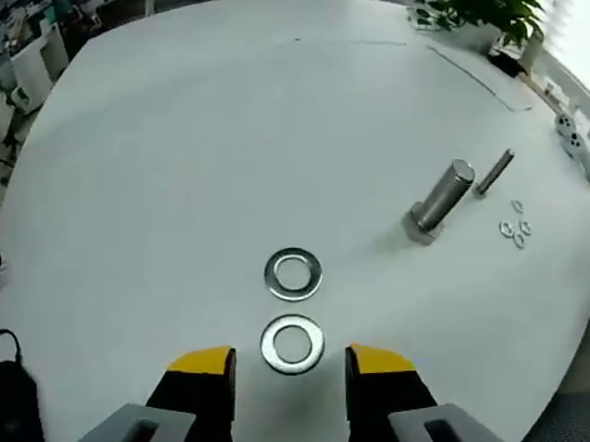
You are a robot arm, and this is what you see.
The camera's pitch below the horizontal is 58°.
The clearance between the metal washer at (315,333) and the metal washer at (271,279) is 8mm.
